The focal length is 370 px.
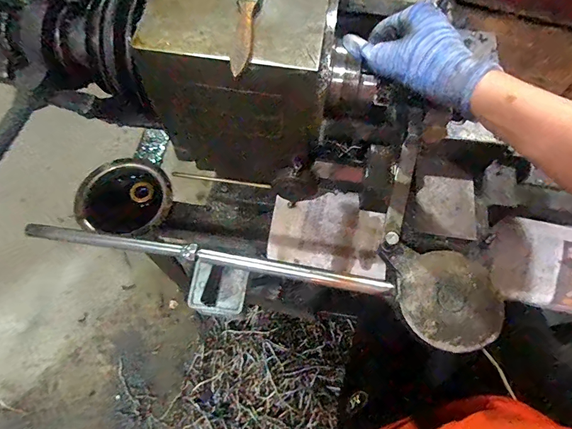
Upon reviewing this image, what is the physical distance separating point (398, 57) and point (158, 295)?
1148mm

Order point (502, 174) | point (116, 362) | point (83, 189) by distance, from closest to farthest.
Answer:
point (502, 174) < point (83, 189) < point (116, 362)

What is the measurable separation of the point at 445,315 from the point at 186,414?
3.276 feet

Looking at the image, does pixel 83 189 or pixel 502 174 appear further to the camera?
pixel 83 189

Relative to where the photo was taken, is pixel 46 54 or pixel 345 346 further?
pixel 345 346

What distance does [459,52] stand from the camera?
1.057ft

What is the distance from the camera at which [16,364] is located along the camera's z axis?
118.7cm

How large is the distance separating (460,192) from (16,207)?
1.478m

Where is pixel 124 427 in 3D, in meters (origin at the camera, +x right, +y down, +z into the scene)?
(-0.482, 0.635, 1.112)

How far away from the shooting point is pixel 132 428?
3.628 ft

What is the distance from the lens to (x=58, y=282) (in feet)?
4.215

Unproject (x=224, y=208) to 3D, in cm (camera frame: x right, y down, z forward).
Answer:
(-9.8, -0.9, 60.1)

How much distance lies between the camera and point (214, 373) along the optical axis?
1.125m

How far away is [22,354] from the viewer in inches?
47.36

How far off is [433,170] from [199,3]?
315 mm

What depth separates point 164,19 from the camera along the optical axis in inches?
13.78

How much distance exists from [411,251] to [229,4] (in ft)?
1.009

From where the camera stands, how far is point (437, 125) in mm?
408

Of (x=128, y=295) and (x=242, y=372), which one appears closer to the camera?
(x=242, y=372)

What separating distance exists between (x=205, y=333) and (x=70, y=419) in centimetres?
46.4

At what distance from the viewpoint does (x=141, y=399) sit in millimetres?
1130

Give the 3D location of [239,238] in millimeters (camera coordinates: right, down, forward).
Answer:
(-75, 38, 603)

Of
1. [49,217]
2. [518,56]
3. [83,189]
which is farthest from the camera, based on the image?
[49,217]
